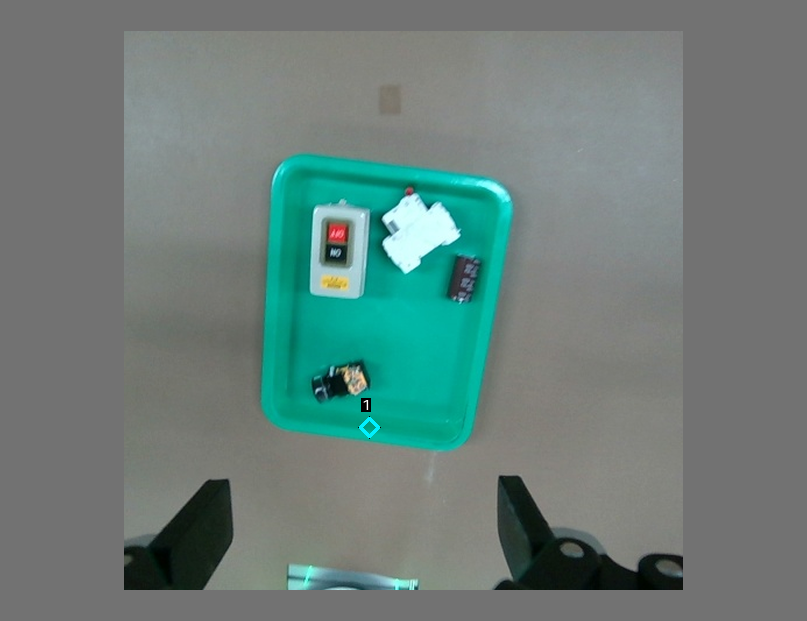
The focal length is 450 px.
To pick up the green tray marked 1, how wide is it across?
around 0.264 m
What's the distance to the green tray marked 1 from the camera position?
around 0.578 m
